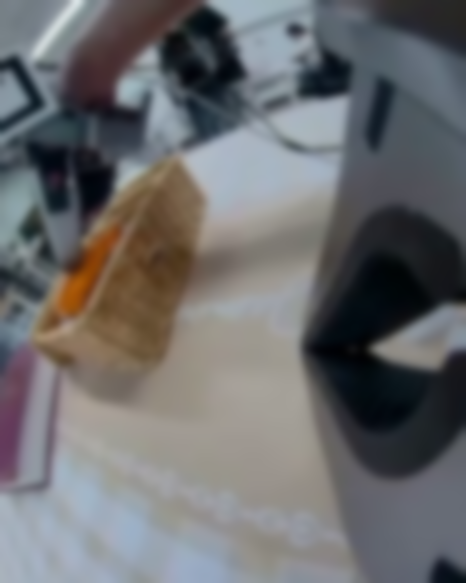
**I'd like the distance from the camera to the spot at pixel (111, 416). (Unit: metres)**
0.186

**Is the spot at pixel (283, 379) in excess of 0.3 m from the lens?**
no

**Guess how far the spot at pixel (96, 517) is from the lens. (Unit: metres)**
0.115

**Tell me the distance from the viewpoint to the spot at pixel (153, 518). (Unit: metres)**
0.106

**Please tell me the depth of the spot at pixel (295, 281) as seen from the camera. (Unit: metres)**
0.198

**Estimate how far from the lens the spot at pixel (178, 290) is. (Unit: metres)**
0.255

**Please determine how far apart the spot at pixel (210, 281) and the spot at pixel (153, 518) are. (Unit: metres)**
0.231

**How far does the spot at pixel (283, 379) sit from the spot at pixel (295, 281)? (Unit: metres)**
0.087

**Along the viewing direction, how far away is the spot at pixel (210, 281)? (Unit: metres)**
0.247

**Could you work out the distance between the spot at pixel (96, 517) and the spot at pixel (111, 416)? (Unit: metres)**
0.106

